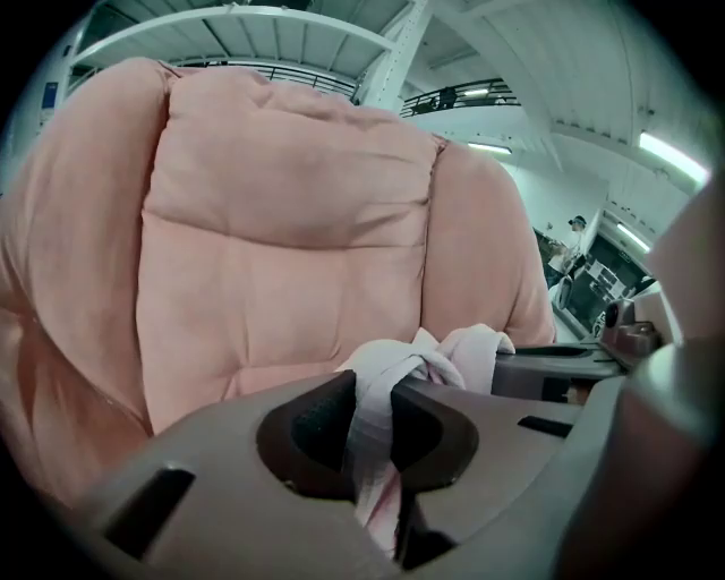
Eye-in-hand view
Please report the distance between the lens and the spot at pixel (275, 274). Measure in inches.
around 6.1 inches
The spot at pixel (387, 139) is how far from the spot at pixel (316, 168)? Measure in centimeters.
around 9.2 centimeters
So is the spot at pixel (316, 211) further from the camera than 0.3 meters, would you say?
no
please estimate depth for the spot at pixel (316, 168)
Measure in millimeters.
around 133 millimeters
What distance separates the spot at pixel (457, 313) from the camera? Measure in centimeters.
around 19.2 centimeters
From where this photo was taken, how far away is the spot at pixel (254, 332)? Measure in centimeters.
around 14.5 centimeters
